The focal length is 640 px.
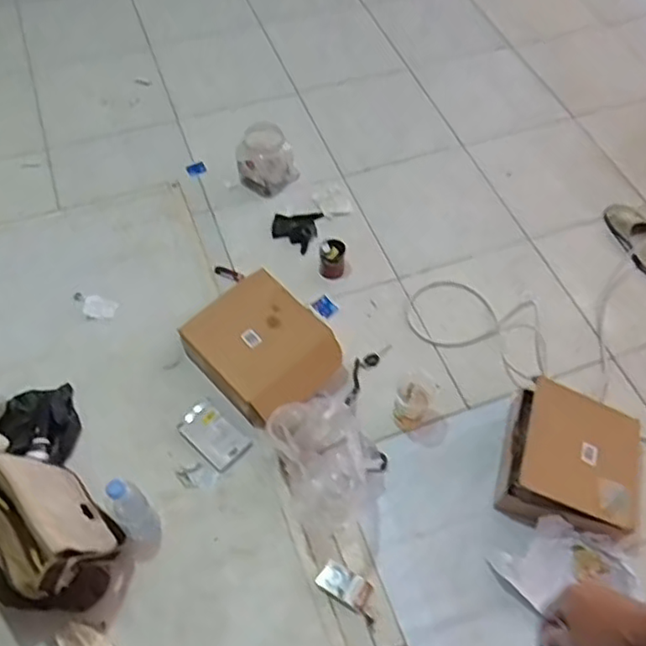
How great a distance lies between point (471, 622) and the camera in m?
1.229

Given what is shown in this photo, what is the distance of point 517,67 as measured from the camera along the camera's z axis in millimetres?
2002

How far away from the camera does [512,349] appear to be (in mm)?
1470

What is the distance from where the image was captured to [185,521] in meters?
1.328

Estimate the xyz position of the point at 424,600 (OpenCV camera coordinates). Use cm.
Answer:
(19.9, 54.2, 124.9)

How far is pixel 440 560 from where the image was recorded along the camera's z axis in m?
1.271

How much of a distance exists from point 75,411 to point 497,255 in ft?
3.789

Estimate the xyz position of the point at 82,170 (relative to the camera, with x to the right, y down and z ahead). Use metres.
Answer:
(-0.707, -0.448, 1.878)

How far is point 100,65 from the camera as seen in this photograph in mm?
2069

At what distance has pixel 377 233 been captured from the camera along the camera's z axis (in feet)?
5.899

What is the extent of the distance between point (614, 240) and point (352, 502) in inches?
42.87

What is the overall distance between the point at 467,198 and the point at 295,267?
1.824 ft

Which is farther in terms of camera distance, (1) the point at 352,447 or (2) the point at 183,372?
(2) the point at 183,372

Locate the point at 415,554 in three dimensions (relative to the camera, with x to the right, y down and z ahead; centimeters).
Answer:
(18.5, 46.4, 127.8)

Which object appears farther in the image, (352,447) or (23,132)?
(23,132)

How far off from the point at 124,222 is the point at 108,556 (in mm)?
933

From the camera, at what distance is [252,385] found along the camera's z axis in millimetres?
1403

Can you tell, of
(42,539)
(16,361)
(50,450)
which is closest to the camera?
(42,539)

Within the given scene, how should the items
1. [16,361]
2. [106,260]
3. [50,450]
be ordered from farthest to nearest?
1. [106,260]
2. [16,361]
3. [50,450]

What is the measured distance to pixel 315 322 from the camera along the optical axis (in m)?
1.472

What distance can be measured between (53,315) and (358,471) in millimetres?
876

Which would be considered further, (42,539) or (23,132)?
(23,132)

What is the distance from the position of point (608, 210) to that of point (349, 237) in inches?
30.35
